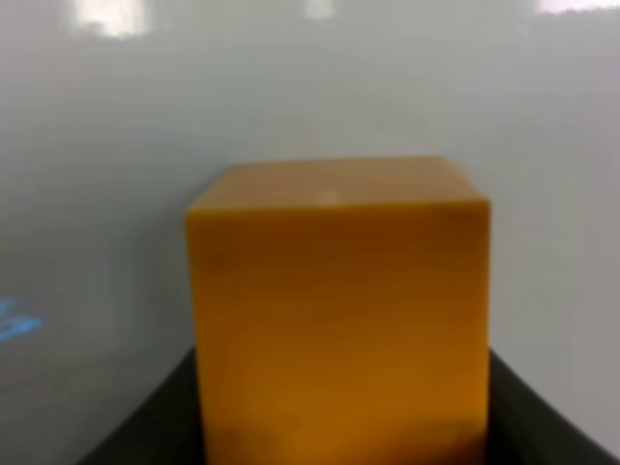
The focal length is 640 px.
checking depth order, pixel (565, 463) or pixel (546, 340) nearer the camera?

Pixel (565, 463)

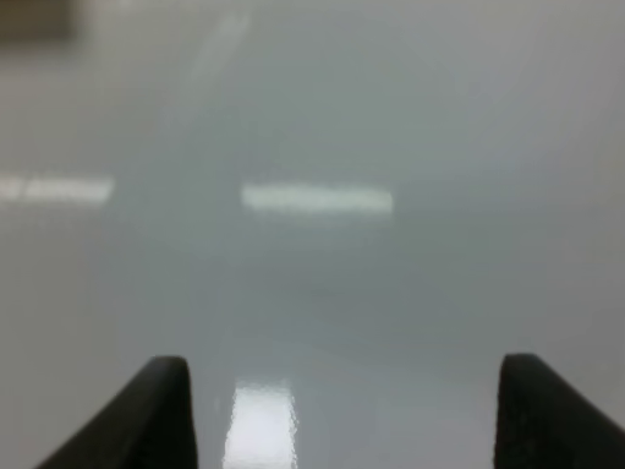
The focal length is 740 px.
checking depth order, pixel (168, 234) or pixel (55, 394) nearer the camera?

Pixel (55, 394)

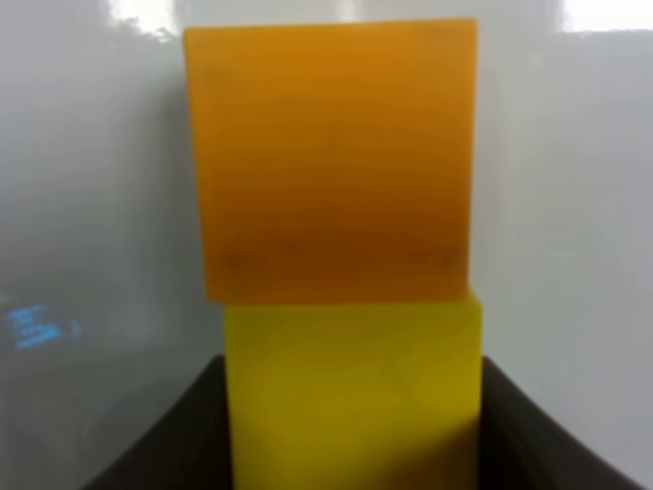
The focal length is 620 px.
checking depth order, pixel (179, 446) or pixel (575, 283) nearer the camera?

Pixel (179, 446)

